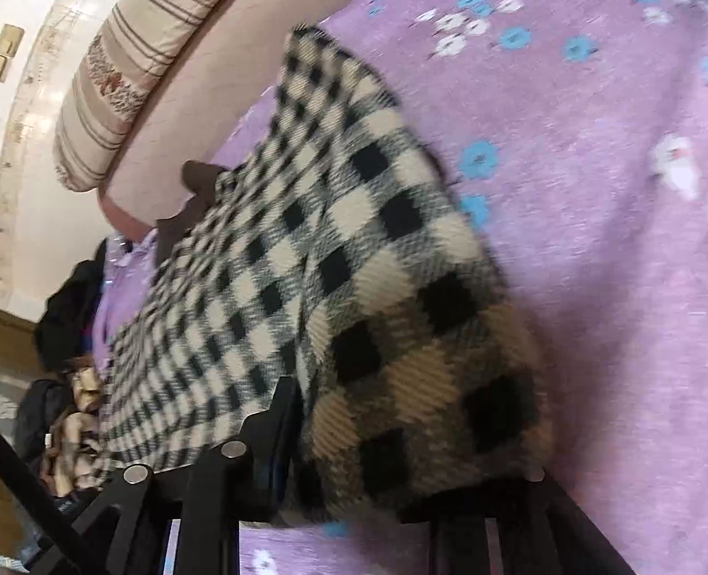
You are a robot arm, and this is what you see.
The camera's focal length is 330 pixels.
what depth is the surface at (441,140) at
Roughly is fine.
About 17 cm.
Which is nearer to us in this shot, the surface at (197,496) or the surface at (576,310)?
The surface at (197,496).
Which is the closer of the two, the surface at (214,76) or the surface at (604,255)?
The surface at (604,255).
